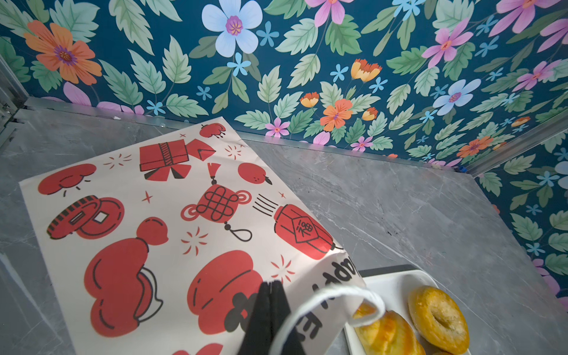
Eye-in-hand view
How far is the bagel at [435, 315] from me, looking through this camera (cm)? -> 32.5 centimeters.
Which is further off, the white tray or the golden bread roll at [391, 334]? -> The white tray.
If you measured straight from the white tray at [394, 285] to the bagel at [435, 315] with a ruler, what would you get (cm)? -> 6.6 centimeters.
